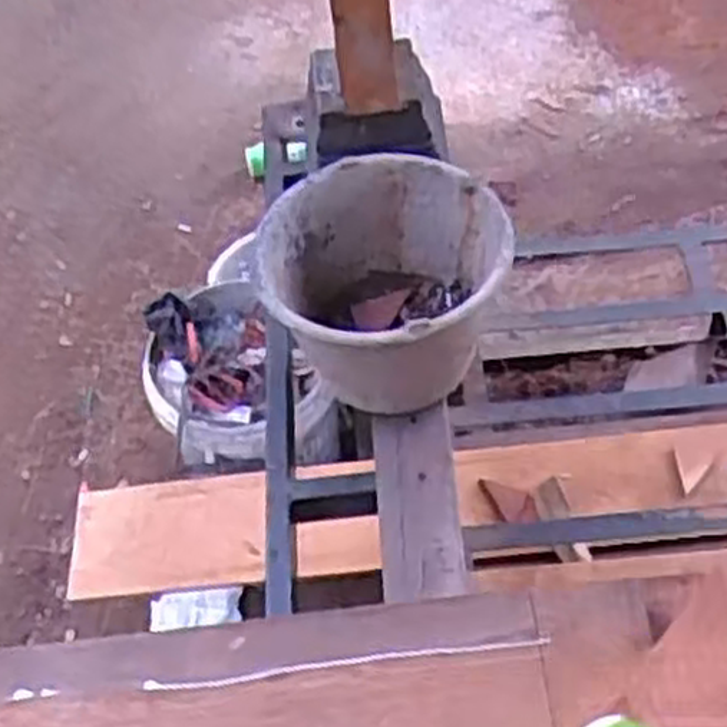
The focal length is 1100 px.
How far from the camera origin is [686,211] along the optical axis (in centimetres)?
231.7

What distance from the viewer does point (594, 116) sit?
95.39 inches

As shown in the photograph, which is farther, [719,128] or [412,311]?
[719,128]

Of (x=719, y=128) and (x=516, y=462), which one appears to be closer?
(x=516, y=462)

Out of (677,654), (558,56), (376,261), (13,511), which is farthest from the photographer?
(558,56)

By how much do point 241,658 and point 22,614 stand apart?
1358mm

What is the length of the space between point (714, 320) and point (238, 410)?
0.923m

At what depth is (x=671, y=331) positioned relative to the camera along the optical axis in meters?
2.069

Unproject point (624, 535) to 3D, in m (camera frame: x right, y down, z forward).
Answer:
(0.356, 0.235, 1.481)

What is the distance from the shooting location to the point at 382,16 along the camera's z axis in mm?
1173

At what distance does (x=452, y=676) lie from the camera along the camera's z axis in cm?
57.8

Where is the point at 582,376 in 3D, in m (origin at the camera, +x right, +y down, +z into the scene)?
(0.415, 0.025, 2.066)

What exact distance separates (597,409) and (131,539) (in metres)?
0.741

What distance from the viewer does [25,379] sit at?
2.016 metres

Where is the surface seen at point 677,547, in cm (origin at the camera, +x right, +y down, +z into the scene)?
(44.5, 26.0, 153.2)

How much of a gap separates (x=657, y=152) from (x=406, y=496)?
145.0cm

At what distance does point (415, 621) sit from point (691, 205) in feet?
6.297

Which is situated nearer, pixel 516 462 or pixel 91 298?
pixel 516 462

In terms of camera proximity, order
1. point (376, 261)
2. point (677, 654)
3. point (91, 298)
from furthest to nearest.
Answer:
point (91, 298) → point (376, 261) → point (677, 654)

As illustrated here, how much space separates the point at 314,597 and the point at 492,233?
2.120 feet

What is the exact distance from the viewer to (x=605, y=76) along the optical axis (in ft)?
8.117

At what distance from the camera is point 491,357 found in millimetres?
2051

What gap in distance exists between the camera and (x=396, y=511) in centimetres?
122.3
